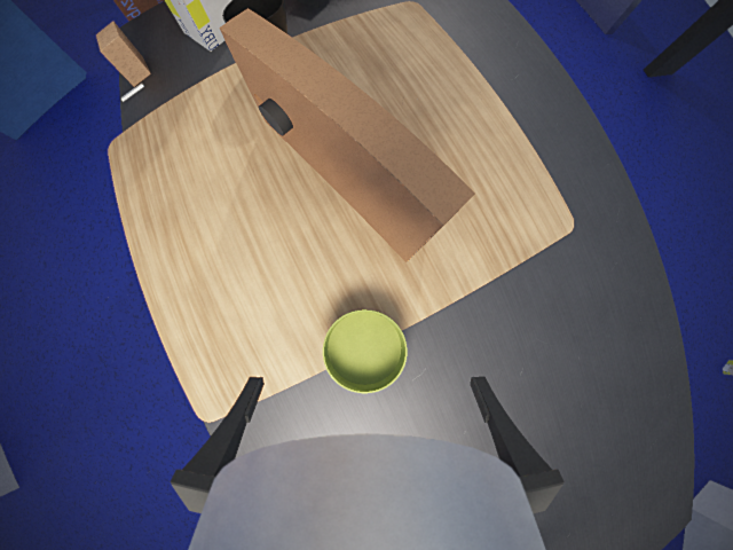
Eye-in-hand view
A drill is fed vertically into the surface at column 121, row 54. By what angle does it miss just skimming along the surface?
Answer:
0 deg.
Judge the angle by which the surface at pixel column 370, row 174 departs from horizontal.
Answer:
90 deg.
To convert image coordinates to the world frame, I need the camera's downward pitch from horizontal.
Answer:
84 deg.
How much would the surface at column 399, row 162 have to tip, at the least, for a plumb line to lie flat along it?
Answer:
90 deg.
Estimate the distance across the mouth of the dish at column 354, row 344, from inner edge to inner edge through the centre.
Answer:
63 mm.
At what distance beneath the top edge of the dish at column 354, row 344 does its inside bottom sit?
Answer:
21 mm.
